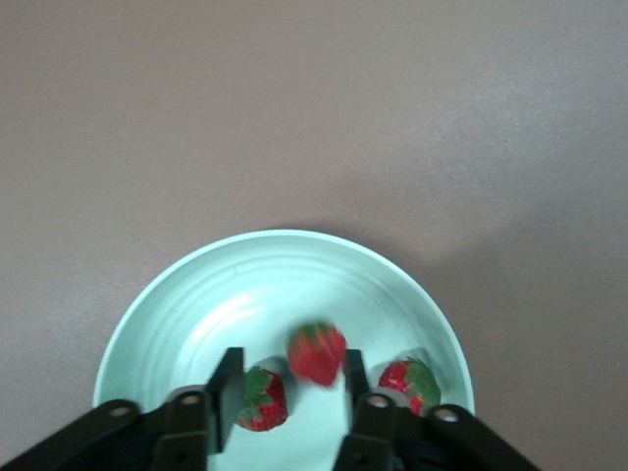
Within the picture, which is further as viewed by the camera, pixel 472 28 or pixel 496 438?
pixel 472 28

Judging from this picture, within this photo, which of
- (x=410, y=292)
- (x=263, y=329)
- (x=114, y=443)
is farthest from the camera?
(x=263, y=329)

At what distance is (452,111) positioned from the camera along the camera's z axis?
223mm

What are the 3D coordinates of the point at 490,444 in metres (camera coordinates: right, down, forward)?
(0.044, 0.052, 0.097)

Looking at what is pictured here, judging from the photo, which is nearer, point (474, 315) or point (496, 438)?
point (496, 438)

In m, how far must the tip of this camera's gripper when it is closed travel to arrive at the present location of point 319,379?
0.038

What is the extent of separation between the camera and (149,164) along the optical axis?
223mm

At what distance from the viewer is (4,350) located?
0.223 meters

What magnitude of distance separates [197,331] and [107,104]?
144 millimetres

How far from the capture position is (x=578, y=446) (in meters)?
0.222

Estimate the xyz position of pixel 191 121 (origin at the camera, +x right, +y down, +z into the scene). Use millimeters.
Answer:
(-74, -70, 223)

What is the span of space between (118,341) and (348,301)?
12.5cm

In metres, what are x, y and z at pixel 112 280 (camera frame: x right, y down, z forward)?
(-0.121, 0.024, 0.223)

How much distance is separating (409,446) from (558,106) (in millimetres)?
216

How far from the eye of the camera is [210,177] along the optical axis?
223 millimetres

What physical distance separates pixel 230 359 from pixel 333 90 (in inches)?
6.31

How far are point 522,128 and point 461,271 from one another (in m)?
0.092

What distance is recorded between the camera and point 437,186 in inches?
8.77

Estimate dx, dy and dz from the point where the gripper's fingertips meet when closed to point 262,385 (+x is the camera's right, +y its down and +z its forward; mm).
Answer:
(-18, 14, 34)

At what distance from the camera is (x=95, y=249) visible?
0.223 m

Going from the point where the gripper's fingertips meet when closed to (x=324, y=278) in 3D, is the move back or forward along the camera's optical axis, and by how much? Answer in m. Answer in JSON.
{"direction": "forward", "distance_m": 0.050}

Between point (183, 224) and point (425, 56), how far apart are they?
174mm

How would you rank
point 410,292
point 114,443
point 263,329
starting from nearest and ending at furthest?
point 114,443 → point 410,292 → point 263,329

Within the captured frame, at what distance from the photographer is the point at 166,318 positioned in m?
0.211

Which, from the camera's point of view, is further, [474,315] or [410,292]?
[474,315]

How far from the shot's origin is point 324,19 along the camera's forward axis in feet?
0.733

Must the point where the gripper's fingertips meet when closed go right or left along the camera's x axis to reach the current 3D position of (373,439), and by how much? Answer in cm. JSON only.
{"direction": "right", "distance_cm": 2.4}
